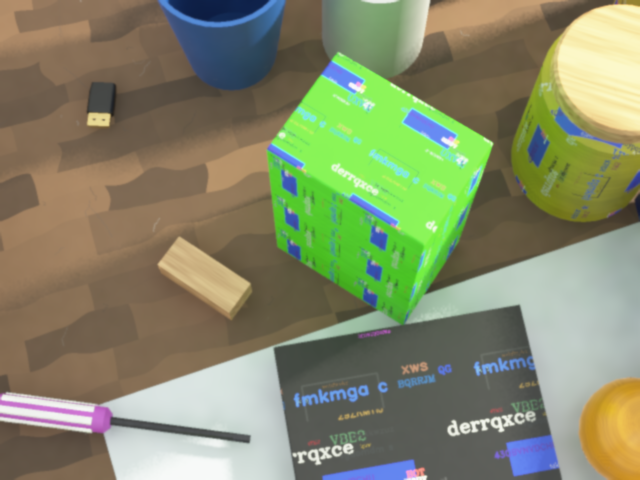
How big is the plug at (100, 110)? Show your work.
Actual size ≈ 3.1 cm
Endpoints: (98, 127), (104, 82)
Size in pixels = √((104 - 98)² + (127 - 82)²) = 45 px
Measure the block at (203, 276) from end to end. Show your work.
Actual size ≈ 5.7 cm
Endpoints: (167, 252), (243, 303)
Size in pixels = √((243 - 167)² + (303 - 252)²) = 92 px
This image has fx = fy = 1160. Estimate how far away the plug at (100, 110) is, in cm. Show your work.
Depth = focal length × actual size / size in pixels = 1160 × 3.1 / 45 = 79.9 cm
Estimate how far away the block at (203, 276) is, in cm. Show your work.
Depth = focal length × actual size / size in pixels = 1160 × 5.7 / 92 = 71.9 cm
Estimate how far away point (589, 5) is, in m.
0.788
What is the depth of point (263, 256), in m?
0.730
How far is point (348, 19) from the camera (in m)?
0.704
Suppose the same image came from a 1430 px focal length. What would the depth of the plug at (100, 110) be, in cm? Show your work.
Depth = focal length × actual size / size in pixels = 1430 × 3.1 / 45 = 98.5 cm
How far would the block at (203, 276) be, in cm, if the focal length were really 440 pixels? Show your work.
Depth = focal length × actual size / size in pixels = 440 × 5.7 / 92 = 27.3 cm
